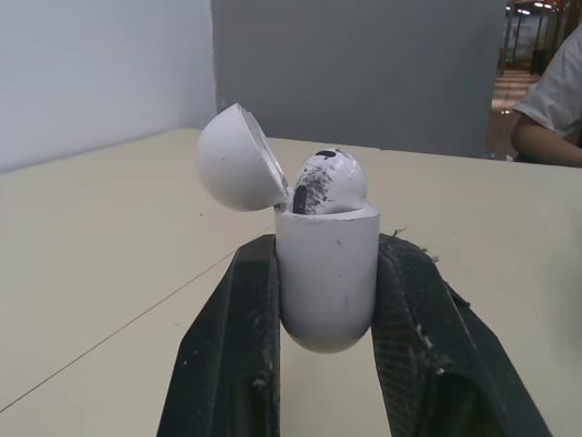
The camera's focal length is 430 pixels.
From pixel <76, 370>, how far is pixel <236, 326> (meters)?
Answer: 0.202 meters
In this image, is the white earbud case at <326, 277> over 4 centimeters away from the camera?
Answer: yes
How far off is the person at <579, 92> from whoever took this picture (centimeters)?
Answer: 85.1 centimeters
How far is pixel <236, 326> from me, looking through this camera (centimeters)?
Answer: 6.4 centimeters
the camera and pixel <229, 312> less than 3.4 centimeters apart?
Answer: no
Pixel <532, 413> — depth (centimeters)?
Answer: 5.7 centimeters
